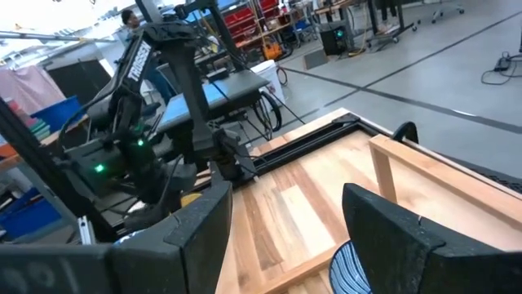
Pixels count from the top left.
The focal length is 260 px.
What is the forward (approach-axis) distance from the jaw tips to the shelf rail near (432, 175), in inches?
5.4
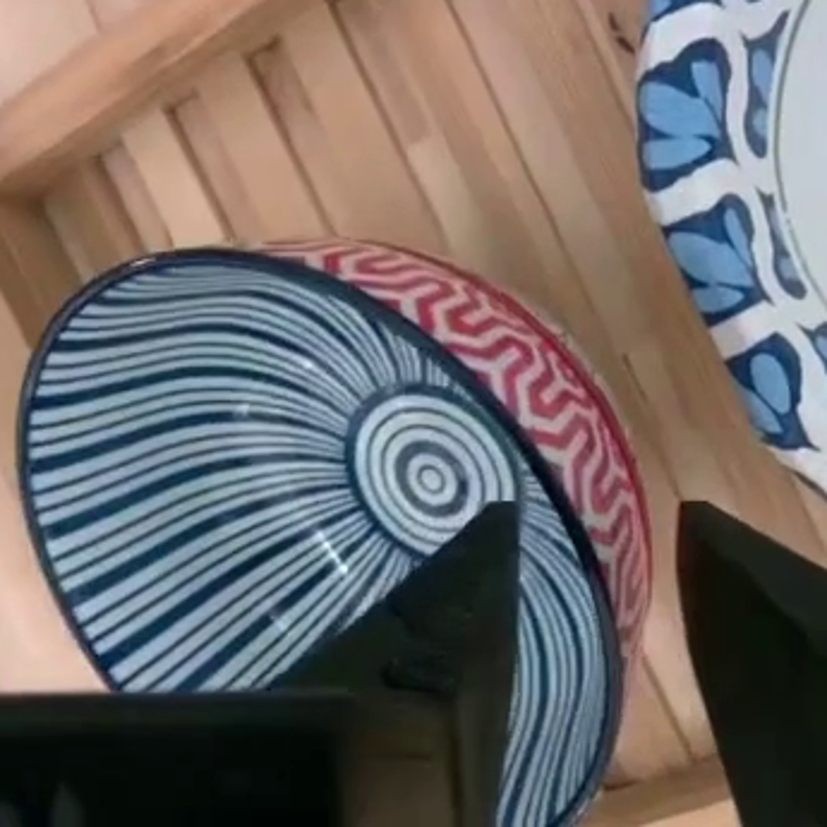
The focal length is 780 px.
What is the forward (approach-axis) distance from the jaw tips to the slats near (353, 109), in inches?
4.1
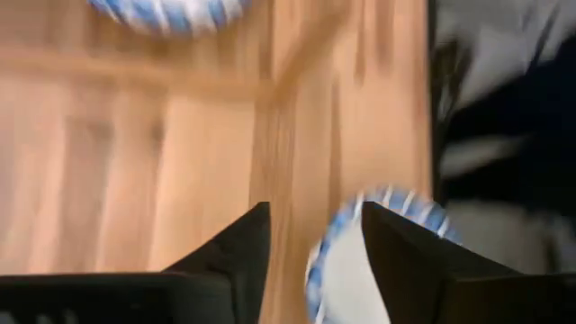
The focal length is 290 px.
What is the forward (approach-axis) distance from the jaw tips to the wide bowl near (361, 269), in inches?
5.8
